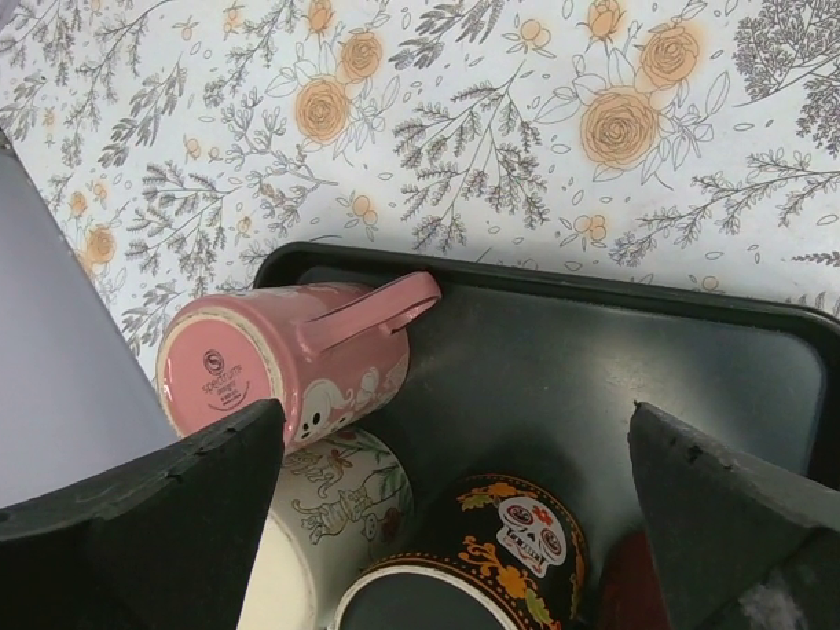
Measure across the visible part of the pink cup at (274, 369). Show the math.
True size ≈ 13.5 cm
Edge pixels: (158, 382), (409, 356)
Apparent size = √((409 − 158)² + (382 − 356)²) = 252 px
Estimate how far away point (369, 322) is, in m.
0.298
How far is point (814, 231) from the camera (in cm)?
27.9
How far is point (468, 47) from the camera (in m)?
0.328
